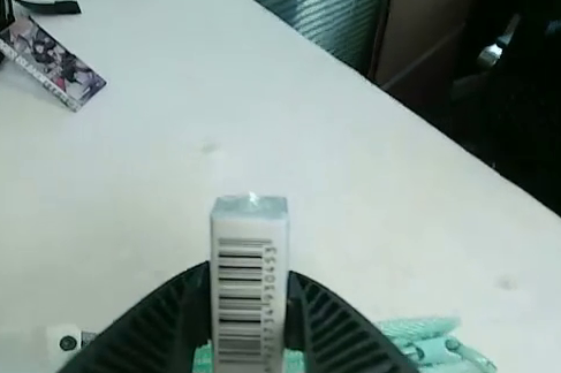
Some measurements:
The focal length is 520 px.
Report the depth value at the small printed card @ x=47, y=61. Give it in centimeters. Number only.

47.3

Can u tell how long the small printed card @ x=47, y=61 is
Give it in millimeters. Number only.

94

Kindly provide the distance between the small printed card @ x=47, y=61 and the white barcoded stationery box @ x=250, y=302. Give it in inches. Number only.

16.8

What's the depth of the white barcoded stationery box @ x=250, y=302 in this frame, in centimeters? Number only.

12.5

